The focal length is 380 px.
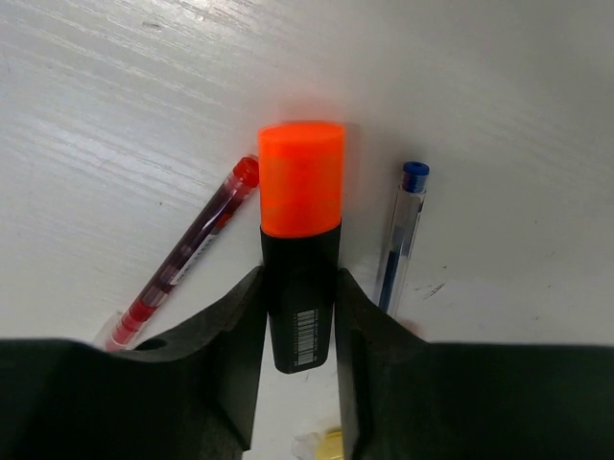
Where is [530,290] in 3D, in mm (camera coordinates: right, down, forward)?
(87, 26, 151)

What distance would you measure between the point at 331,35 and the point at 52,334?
0.17 meters

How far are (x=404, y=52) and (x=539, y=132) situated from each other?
50 mm

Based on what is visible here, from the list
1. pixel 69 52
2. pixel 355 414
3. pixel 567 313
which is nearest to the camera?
pixel 355 414

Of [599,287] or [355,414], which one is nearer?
[355,414]

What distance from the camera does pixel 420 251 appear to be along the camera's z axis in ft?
0.46

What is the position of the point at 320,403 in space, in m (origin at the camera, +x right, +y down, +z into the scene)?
(0.003, 0.092, 0.195)

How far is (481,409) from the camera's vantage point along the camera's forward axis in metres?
0.03

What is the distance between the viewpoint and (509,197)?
128 mm

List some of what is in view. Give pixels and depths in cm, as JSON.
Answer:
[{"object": "red pen", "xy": [186, 254], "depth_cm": 14.0}, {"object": "blue pen", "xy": [401, 239], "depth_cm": 13.4}, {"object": "orange highlighter", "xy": [300, 177], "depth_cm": 10.7}]

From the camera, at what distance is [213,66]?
0.353 ft

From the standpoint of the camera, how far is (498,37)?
10.2 centimetres

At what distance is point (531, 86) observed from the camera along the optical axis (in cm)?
10.9

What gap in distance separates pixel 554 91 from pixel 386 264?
7.8 centimetres

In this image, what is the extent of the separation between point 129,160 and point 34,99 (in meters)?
0.03

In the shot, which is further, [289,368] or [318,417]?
[318,417]

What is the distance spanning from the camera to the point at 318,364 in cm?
15.5

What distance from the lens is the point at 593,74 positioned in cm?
10.7
